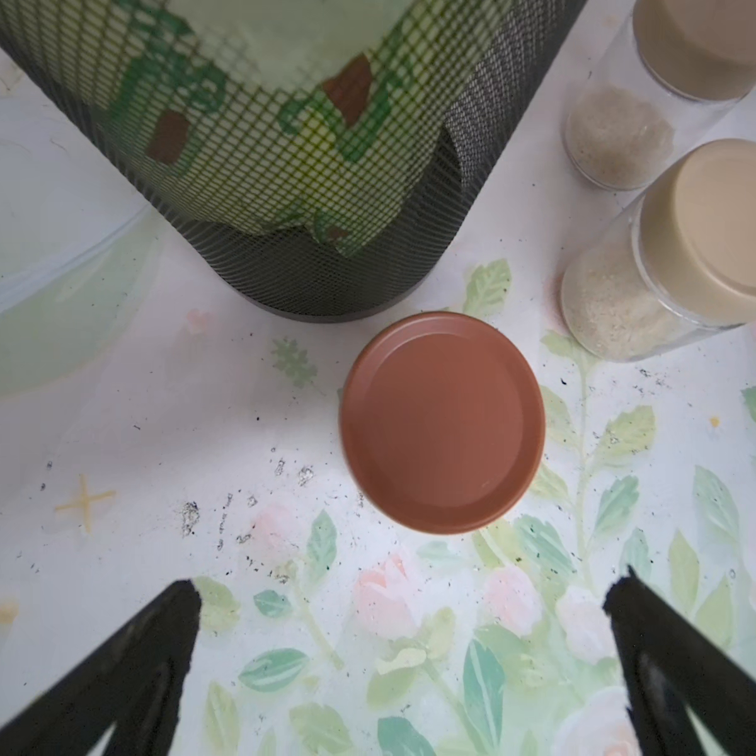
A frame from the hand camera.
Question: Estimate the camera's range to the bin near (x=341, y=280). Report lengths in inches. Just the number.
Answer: 8.5

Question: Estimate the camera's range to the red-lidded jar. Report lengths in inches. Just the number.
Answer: 6.3

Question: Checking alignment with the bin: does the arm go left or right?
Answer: left

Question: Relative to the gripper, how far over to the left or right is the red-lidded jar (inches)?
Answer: 0.5 to the right

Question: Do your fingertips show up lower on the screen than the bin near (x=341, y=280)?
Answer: yes

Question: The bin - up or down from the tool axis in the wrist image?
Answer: up

